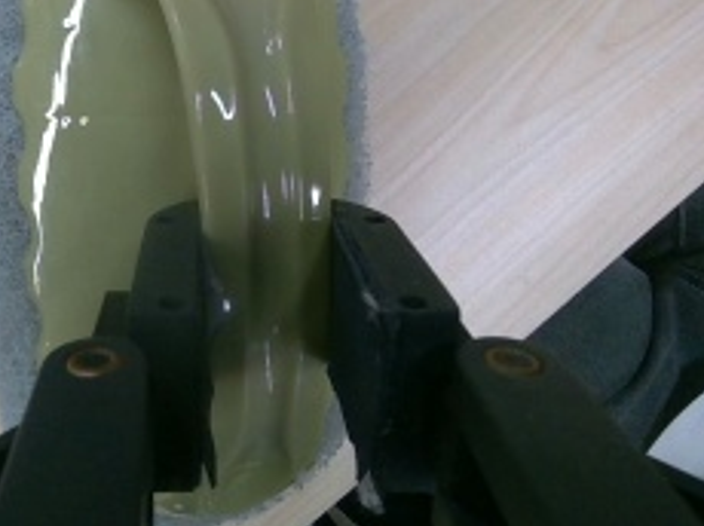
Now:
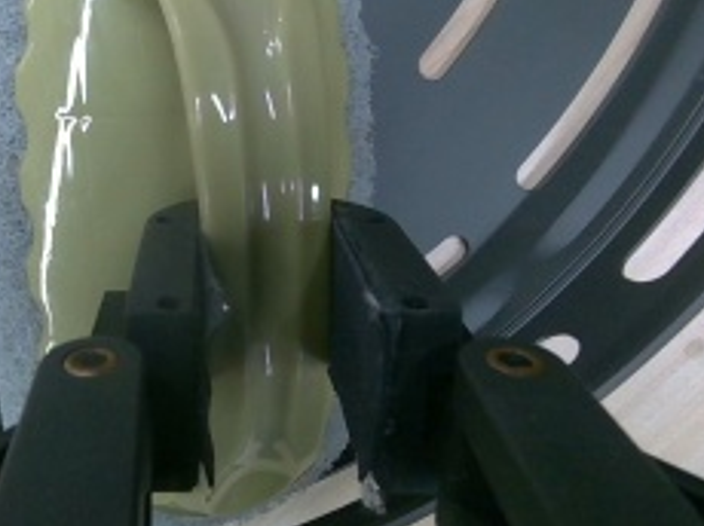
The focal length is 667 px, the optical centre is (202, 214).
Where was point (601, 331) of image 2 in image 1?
out of view
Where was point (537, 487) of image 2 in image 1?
on the gripper
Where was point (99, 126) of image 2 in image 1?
moved
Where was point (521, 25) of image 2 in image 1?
out of view
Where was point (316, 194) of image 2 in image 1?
moved
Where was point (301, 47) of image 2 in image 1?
moved
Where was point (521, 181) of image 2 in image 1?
out of view
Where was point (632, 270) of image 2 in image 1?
out of view
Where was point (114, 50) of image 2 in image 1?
moved
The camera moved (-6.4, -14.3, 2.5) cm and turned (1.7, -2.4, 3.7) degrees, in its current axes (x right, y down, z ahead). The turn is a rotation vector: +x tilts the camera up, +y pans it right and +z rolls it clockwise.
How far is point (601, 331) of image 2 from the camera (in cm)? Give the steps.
Match in image 1: out of view, so can't triangulate
Depth by eye ≈ 15.9 cm
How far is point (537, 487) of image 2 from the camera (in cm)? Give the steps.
Match in image 1: it moves with the camera, so can't triangulate
Depth by eye ≈ 5.4 cm
